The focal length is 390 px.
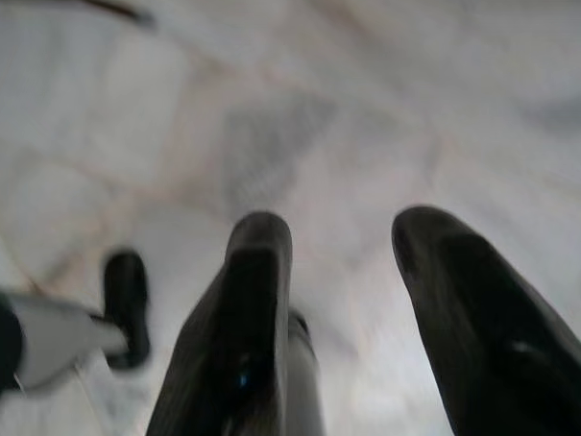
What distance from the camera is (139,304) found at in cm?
59.3

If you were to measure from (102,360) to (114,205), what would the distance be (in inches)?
9.58

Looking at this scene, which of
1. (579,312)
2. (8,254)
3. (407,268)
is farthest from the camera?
(8,254)

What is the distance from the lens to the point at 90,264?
62.8 cm

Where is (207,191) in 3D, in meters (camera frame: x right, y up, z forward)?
(-0.132, 0.043, 0.626)

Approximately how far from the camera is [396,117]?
0.611 metres

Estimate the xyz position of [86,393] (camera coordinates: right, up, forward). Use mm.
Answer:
(-314, -271, 609)

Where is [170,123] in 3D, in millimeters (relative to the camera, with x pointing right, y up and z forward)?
(-198, 157, 641)

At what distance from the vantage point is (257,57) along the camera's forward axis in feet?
2.090

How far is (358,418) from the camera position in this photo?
23.17 inches

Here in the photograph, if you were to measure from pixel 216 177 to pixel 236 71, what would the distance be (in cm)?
17.9

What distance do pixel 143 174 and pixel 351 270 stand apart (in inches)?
14.50

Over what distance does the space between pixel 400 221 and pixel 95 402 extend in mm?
670

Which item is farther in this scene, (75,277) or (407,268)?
(75,277)

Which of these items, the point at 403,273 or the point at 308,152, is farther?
the point at 308,152

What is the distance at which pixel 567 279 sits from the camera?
580mm

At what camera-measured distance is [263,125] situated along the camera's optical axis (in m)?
0.626

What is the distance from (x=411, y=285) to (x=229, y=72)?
619 mm

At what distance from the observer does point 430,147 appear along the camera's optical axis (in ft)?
1.980

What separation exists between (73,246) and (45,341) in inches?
12.37

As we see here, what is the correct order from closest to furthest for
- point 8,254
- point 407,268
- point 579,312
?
point 407,268 < point 579,312 < point 8,254

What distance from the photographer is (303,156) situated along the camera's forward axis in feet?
2.029
